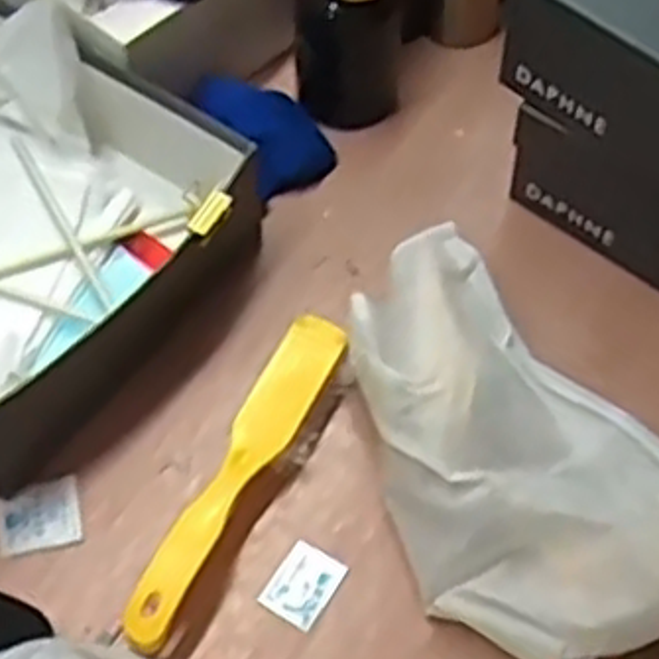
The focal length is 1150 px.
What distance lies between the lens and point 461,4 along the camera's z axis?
890 mm

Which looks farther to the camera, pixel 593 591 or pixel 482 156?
pixel 482 156

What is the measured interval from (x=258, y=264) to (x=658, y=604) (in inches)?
14.03

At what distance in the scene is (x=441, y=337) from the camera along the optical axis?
0.672 m

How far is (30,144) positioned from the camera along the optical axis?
2.608 feet

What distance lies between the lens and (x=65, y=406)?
0.808 metres

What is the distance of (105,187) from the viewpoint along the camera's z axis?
807 millimetres

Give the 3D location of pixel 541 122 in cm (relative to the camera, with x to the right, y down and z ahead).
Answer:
(14.2, -13.8, 76.1)

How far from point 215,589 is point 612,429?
24.5cm

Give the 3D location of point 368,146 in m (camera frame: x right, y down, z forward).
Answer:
(0.030, -0.139, 0.867)

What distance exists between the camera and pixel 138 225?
812mm

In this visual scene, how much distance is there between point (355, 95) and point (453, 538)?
35.9 cm

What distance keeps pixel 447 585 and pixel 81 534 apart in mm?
218

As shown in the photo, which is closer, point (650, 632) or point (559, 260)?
point (650, 632)

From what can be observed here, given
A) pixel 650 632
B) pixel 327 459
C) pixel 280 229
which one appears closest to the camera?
pixel 650 632

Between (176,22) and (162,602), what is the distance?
0.393 meters

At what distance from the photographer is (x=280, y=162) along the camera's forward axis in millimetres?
836

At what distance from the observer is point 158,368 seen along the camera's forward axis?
0.827 metres

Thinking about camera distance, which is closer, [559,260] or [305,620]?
[305,620]

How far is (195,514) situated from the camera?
2.175 ft

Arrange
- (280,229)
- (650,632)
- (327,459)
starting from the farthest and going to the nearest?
(280,229) > (327,459) > (650,632)

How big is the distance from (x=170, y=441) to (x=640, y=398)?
1.039 ft

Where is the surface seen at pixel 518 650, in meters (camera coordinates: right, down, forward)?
(0.103, 0.175, 0.640)
